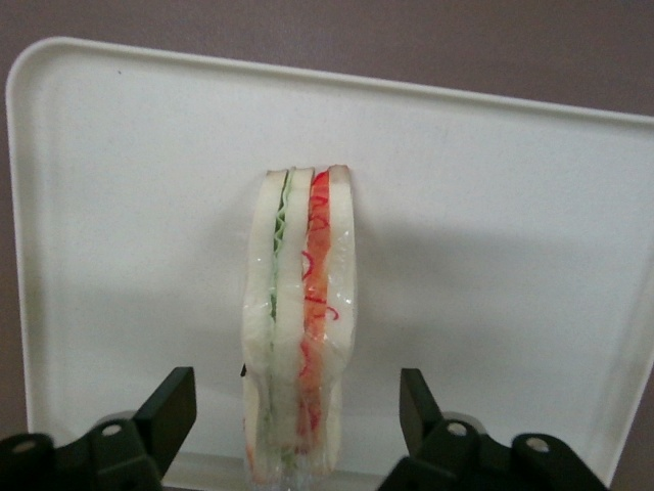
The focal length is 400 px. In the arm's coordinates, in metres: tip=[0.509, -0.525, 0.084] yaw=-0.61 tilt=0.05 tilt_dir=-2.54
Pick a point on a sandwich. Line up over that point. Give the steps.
Sandwich: at (301, 307)
Spot straight below the gripper: (300, 377)
Error right in the picture ≈ 0.001 m
Error up in the picture ≈ 0.029 m
Picture right, in the arm's axes = (cos(yaw), sin(yaw)) = (cos(-0.61), sin(-0.61)) = (0.820, -0.573)
Picture up, in the arm's axes = (-sin(yaw), cos(yaw)) = (0.573, 0.820)
Move = error right × picture right + error up × picture up = 0.001 × (0.820, -0.573) + 0.029 × (0.573, 0.820) = (0.017, 0.023) m
Target = tip + move = (0.509, -0.525) + (0.017, 0.023) = (0.526, -0.502) m
Length of the move = √(0.017² + 0.023²) = 0.029 m
Lined up before moving (within 0.02 m)? 0.029 ≥ 0.02, so no
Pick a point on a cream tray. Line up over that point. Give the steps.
Cream tray: at (491, 256)
Spot straight below the gripper: (300, 377)
Error right in the picture ≈ 0.106 m
Error up in the picture ≈ 0.033 m
Picture right, in the arm's axes = (cos(yaw), sin(yaw)) = (cos(-0.61), sin(-0.61)) = (0.820, -0.573)
Picture up, in the arm's axes = (-sin(yaw), cos(yaw)) = (0.573, 0.820)
Move = error right × picture right + error up × picture up = 0.106 × (0.820, -0.573) + 0.033 × (0.573, 0.820) = (0.106, -0.034) m
Target = tip + move = (0.509, -0.525) + (0.106, -0.034) = (0.615, -0.559) m
Length of the move = √(0.106² + (-0.034)²) = 0.111 m
Lined up before moving (within 0.02 m)? 0.111 ≥ 0.02, so no
